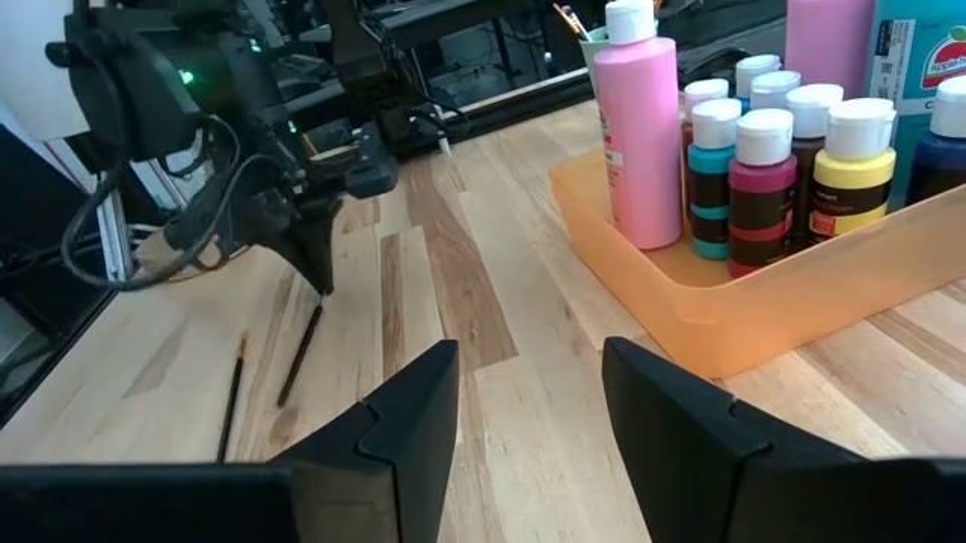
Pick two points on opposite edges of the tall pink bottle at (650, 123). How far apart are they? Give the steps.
Actual size: about 4.7 cm
Endpoints: (602, 126), (677, 122)
Size in pixels = sqrt((677 - 602)^2 + (126 - 122)^2) = 75 px
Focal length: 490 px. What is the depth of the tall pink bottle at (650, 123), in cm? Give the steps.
Depth = focal length * actual size / size in pixels = 490 * 4.7 / 75 = 30.7 cm
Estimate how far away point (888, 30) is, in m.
0.267
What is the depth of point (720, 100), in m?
0.290
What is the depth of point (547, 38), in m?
3.376
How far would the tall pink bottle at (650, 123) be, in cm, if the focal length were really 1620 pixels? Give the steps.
Depth = focal length * actual size / size in pixels = 1620 * 4.7 / 75 = 101.5 cm
